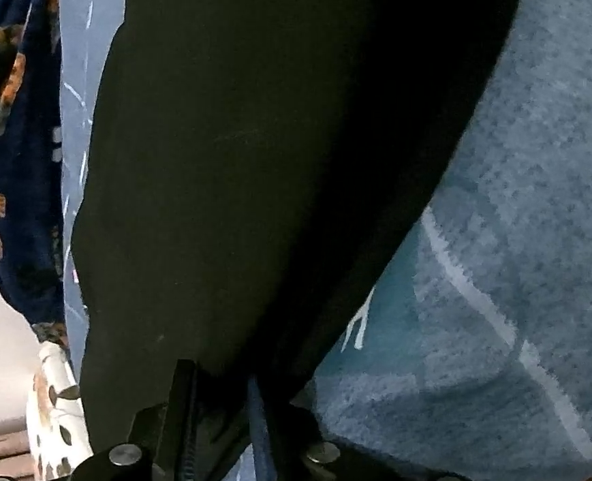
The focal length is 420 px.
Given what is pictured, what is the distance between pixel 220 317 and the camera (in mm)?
118

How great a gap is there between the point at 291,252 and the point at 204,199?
0.037 metres

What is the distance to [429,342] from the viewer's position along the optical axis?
76 millimetres

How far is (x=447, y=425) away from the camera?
0.074 meters

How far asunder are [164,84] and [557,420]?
0.458ft

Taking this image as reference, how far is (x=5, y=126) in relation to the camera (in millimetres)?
396

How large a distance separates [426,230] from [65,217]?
530 mm

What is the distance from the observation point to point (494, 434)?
6.6 cm

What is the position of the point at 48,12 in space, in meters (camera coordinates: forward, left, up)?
(0.361, 0.266, 0.268)

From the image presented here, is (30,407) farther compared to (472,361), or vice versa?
(30,407)

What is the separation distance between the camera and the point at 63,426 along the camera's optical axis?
0.709 m

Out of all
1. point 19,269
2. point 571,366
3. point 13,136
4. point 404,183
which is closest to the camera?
point 571,366

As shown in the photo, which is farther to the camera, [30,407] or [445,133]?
[30,407]

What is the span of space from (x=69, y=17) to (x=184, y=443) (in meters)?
0.400

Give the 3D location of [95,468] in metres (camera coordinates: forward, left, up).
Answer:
(0.068, 0.039, -0.046)

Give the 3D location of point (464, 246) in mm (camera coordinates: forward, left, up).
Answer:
(68, -29, -1)

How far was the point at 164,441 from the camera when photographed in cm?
8.0

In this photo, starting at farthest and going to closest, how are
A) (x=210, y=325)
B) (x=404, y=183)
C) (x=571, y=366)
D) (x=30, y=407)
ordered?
(x=30, y=407) > (x=210, y=325) > (x=404, y=183) > (x=571, y=366)

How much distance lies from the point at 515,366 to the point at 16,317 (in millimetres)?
1026

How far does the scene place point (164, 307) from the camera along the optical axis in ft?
0.502

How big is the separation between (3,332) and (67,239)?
1.772 ft

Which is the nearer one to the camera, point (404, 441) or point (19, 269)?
point (404, 441)

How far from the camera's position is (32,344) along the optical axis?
887mm
